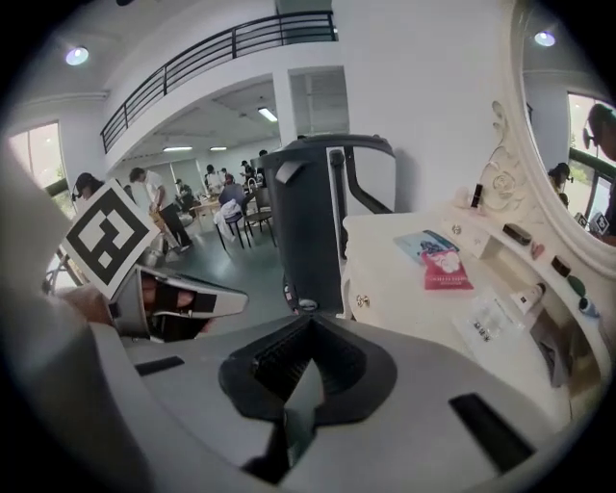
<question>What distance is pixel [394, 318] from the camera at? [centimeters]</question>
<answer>19.2 cm</answer>
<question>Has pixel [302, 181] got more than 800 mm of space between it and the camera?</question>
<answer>no</answer>
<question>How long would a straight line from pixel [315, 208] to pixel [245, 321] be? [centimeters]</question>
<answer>99.9 cm</answer>
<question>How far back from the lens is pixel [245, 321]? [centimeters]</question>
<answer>102.2 cm</answer>
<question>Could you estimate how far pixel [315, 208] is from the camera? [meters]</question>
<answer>0.657 m</answer>
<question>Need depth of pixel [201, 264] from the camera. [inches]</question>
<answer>68.5 in</answer>
